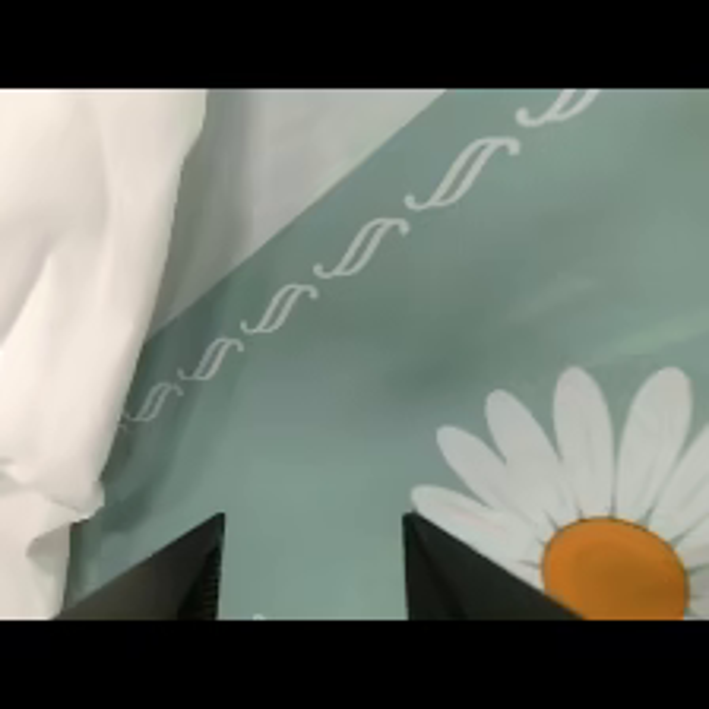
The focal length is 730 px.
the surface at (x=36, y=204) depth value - 28 centimeters
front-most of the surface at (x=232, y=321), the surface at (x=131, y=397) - The surface at (x=232, y=321)
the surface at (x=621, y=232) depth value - 18 centimeters
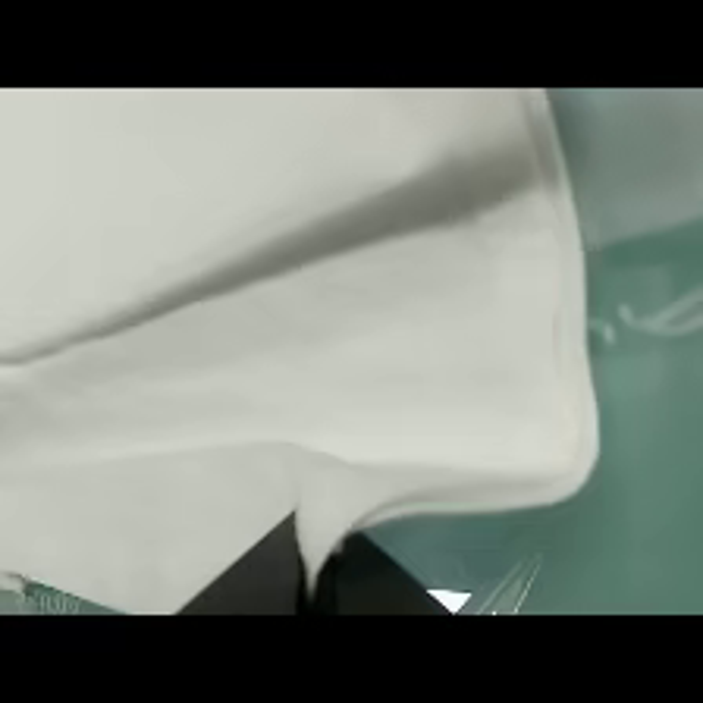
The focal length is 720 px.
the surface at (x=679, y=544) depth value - 21 centimeters
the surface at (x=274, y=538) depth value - 17 centimeters
